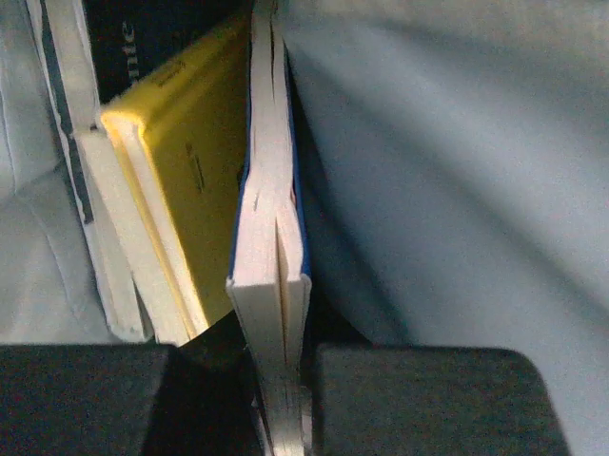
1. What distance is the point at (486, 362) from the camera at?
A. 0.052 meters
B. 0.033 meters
B.
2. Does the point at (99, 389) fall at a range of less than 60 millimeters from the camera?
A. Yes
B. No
A.
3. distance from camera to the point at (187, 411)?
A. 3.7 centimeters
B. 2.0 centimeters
A.
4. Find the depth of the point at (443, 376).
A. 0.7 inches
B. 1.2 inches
B.
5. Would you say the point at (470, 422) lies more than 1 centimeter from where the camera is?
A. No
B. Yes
B.
